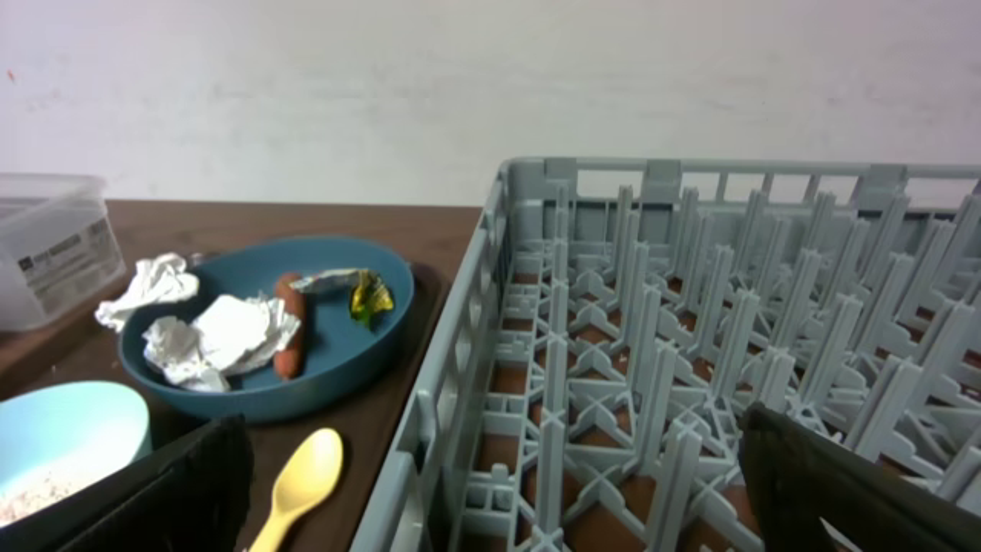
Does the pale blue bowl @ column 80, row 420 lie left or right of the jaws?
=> left
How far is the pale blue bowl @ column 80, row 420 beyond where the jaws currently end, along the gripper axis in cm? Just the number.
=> 15.4
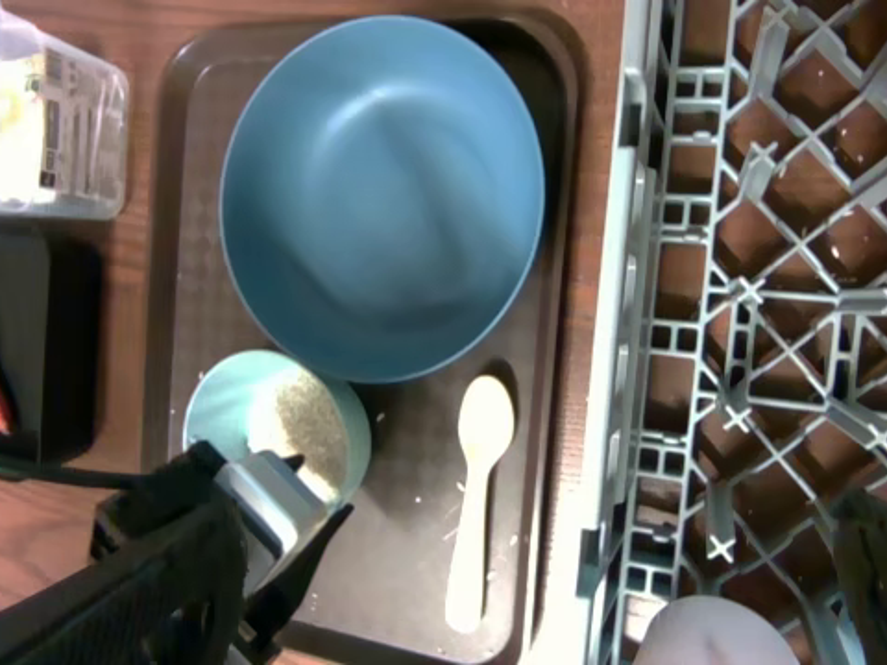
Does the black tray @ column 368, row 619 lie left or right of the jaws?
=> left
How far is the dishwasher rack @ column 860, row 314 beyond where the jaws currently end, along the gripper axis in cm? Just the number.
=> 20.0
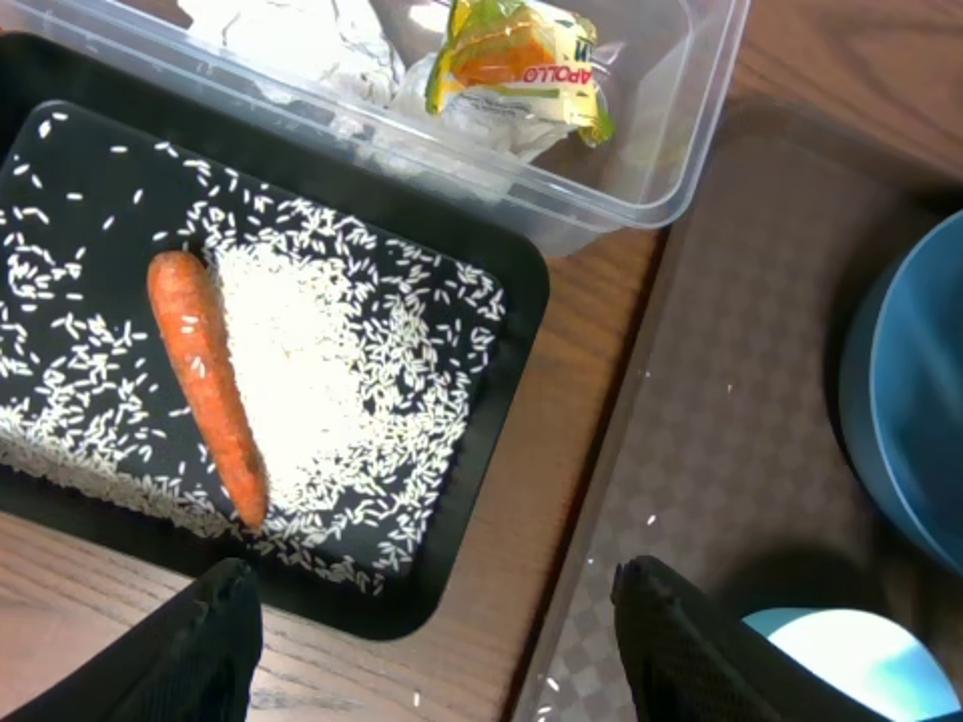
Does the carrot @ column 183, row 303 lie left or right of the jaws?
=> left
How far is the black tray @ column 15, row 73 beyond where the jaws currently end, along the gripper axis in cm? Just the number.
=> 24.7
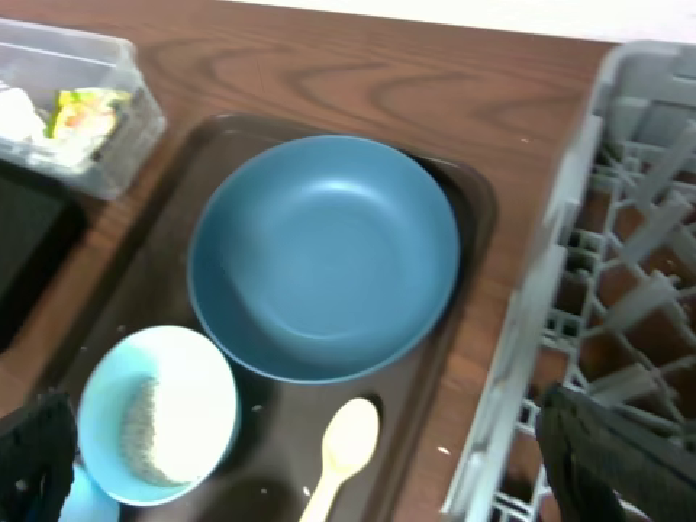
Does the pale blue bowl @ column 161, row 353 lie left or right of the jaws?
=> left
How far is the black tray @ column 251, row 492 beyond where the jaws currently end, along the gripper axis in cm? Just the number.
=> 16.2
